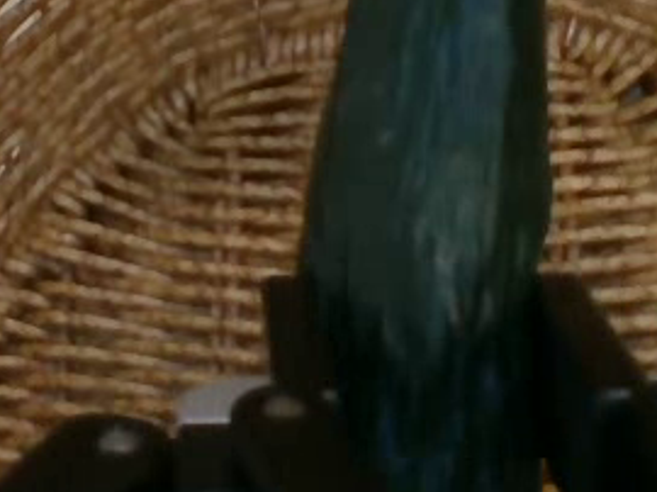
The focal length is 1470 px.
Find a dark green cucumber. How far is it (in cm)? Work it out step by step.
Position in the image: (448, 181)
Endpoints: (336, 68), (545, 77)
Size in the image = sqrt((545 - 336)^2 + (77 - 68)^2) = 209 px
Real size ≈ 2.5 cm
Depth = focal length * real size / size in the image = 1470 * 2.5 / 209 = 17.6 cm
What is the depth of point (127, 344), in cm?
26.4
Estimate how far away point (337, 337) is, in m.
0.173
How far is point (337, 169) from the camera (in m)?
0.180
